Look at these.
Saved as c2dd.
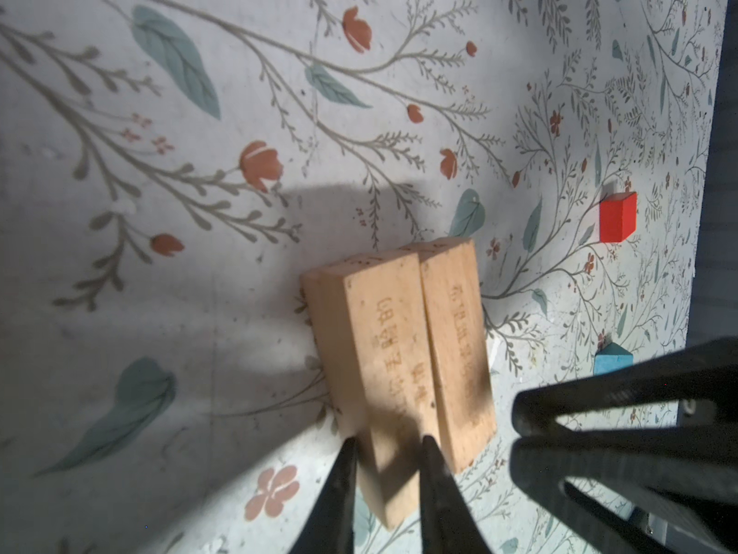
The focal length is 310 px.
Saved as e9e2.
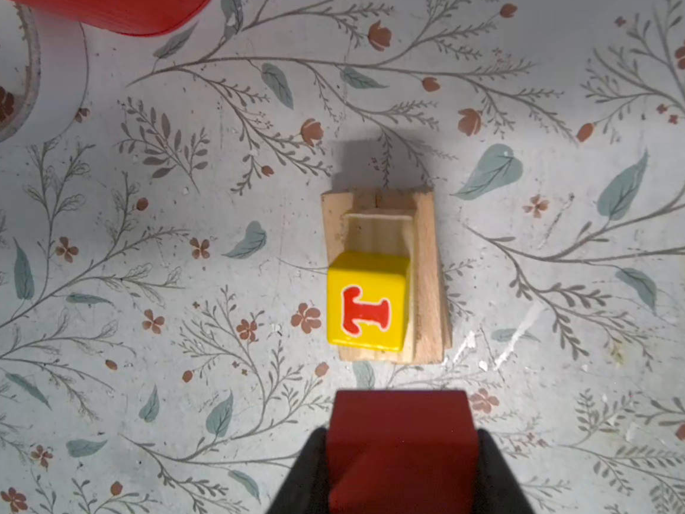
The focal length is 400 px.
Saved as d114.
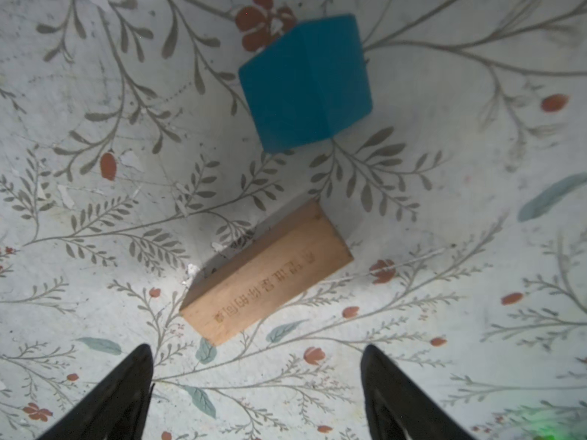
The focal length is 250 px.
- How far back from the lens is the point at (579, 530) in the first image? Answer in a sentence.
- The point at (579, 530) in the first image sits about 8.8 centimetres away.
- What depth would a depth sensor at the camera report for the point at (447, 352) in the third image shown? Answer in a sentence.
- Its depth is about 14.2 centimetres.
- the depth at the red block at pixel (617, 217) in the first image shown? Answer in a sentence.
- The depth is 21.8 centimetres.
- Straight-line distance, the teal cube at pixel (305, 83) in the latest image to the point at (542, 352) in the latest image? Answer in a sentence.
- It's about 16.9 centimetres.
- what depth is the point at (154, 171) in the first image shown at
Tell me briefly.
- 7.7 centimetres or so.
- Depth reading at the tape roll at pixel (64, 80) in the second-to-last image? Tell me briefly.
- About 21.4 centimetres from the camera.
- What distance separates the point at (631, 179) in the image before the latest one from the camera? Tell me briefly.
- About 16.3 centimetres from the camera.
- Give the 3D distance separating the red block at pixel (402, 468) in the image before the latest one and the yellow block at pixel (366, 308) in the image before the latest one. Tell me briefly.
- Roughly 6.8 centimetres.
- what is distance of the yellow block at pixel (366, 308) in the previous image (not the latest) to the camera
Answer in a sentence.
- I'd say 14.6 centimetres.
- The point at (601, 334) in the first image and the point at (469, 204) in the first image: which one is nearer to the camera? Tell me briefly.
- The point at (469, 204) in the first image, it seems.
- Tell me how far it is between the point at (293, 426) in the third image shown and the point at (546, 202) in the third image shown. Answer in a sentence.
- It comes to 16.7 centimetres.
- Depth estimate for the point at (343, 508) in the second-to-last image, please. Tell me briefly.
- Somewhere near 8.5 centimetres.
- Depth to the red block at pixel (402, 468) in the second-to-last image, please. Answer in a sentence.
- Its depth is about 8.3 centimetres.
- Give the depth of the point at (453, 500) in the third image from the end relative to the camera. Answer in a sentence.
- I'd say 6.8 centimetres.
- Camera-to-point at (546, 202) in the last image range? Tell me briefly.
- Close to 11.5 centimetres.
